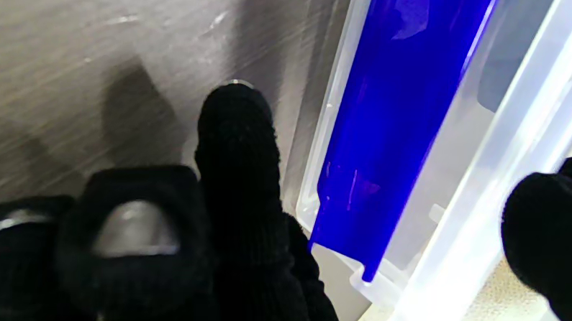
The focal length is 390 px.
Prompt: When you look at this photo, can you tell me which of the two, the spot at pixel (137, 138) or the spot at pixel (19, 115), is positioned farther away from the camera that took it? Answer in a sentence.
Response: From the camera's viewpoint, the farther of the spot at pixel (137, 138) and the spot at pixel (19, 115) is the spot at pixel (137, 138).

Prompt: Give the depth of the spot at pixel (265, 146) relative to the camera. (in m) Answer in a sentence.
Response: The distance from the camera to the spot at pixel (265, 146) is 0.080 m.

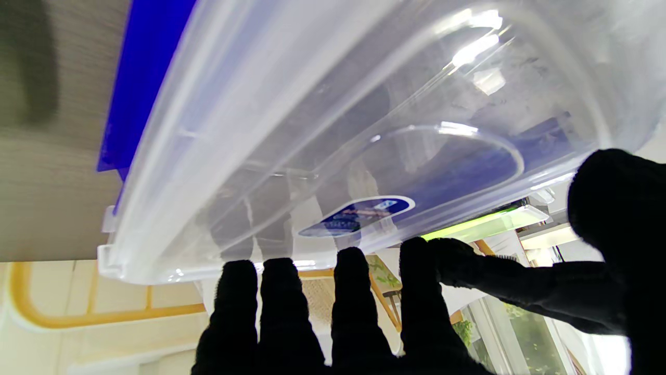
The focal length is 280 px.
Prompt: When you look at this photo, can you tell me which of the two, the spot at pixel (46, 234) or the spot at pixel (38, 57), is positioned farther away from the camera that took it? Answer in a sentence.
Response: From the camera's viewpoint, the farther of the spot at pixel (46, 234) and the spot at pixel (38, 57) is the spot at pixel (46, 234).

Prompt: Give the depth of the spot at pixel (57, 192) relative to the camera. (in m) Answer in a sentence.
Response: The distance from the camera to the spot at pixel (57, 192) is 0.176 m.

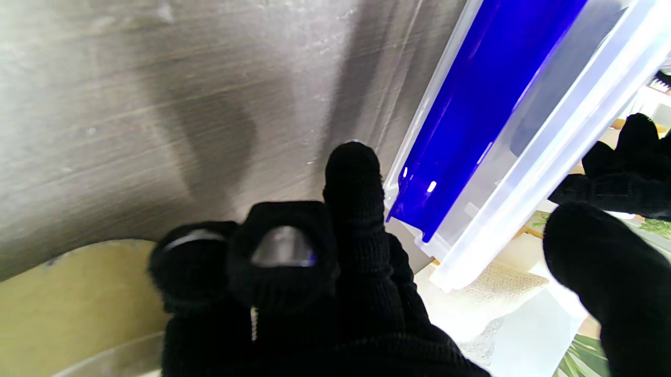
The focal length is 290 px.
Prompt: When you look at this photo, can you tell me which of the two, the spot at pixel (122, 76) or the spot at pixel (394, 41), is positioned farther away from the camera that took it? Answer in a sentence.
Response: From the camera's viewpoint, the farther of the spot at pixel (122, 76) and the spot at pixel (394, 41) is the spot at pixel (394, 41).

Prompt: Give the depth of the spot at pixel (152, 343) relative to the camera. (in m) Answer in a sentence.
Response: The distance from the camera to the spot at pixel (152, 343) is 0.084 m.

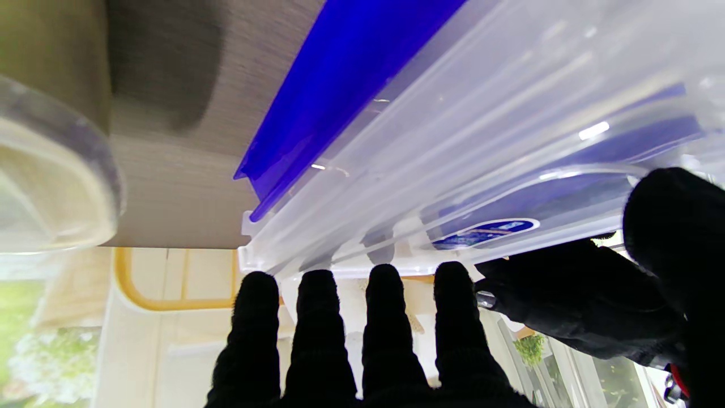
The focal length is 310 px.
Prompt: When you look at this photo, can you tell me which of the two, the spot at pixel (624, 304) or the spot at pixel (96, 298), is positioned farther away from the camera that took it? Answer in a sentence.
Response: From the camera's viewpoint, the farther of the spot at pixel (624, 304) and the spot at pixel (96, 298) is the spot at pixel (96, 298).

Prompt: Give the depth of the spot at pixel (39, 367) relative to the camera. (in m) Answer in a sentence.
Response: The distance from the camera to the spot at pixel (39, 367) is 0.264 m.

